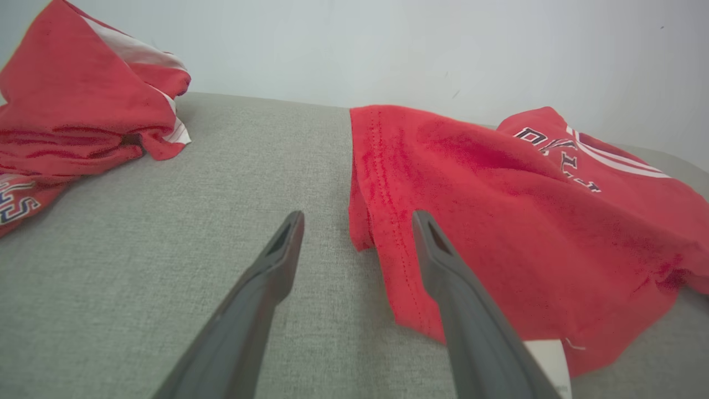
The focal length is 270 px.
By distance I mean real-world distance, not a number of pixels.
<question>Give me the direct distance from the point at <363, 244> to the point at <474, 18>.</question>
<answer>around 53.1 cm</answer>
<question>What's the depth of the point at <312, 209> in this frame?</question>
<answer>around 20.3 cm</answer>
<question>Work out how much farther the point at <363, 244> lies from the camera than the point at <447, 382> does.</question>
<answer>around 4.4 cm</answer>
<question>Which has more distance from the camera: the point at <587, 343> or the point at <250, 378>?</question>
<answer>the point at <587, 343></answer>
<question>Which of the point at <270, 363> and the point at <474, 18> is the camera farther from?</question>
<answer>the point at <474, 18></answer>
